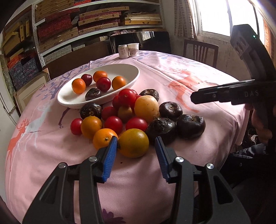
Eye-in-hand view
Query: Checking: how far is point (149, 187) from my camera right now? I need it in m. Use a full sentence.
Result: The estimated depth of point (149, 187) from the camera is 0.090 m.
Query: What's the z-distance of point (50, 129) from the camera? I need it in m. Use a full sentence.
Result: From where the picture was taken, point (50, 129) is about 0.193 m away.
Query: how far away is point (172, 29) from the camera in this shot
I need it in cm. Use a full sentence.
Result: The distance from the camera to point (172, 29) is 124.3 cm.
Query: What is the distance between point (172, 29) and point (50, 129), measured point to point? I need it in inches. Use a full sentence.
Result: The Euclidean distance from point (172, 29) to point (50, 129) measures 75.3 in.
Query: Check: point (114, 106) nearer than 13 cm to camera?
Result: no
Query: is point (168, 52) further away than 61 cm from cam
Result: yes
